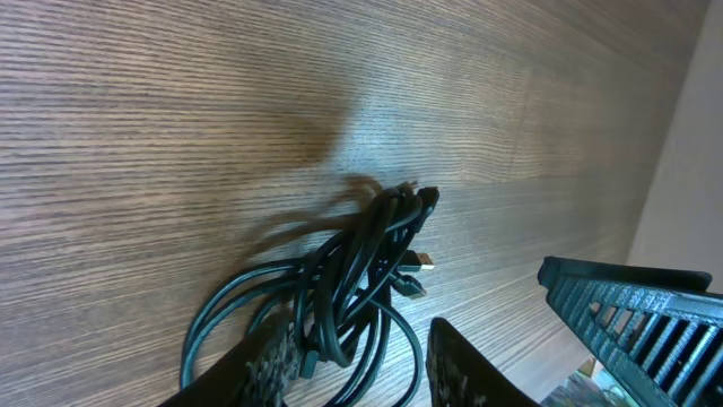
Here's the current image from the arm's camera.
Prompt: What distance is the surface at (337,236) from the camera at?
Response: 20.4 centimetres

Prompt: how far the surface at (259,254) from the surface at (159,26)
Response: 11.8 centimetres

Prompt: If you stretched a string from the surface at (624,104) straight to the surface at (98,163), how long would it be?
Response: 55.5 centimetres

